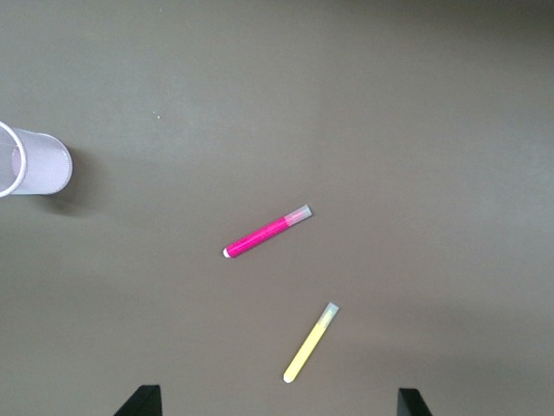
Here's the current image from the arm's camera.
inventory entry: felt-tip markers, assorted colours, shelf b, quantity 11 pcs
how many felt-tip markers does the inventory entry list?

the entry lists 11 pcs of felt-tip markers.

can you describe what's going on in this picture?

a pink marker and a yellow marker are lying on a plain grey-brown surface, with a pale cup-like container on its side at the left edge. two dark gripper tips poke in at the bottom of the view.

Question for the scene: gripper goes 20 inches ahead in its facing direction — is the magenta pen located at (268, 233) still beyond it?

No.

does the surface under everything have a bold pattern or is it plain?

it's plain grey-brown, with just a few tiny light specks.

How far must the end effector travel sideways and vertically to aim directly at the magenta pen located at (268, 233) (inches)?

Left: 1.7 inches; up: 1.5 inches.

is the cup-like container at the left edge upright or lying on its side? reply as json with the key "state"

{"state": "lying on its side"}

